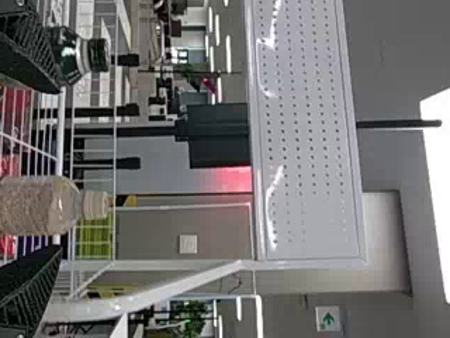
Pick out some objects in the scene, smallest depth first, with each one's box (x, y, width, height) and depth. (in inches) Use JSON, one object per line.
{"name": "white perforated metal panel", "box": [246, 0, 120, 268], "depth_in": 20.9}
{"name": "white light switch", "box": [180, 235, 17, 19], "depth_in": 83.6}
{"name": "green exit sign", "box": [316, 306, 26, 26], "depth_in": 112.6}

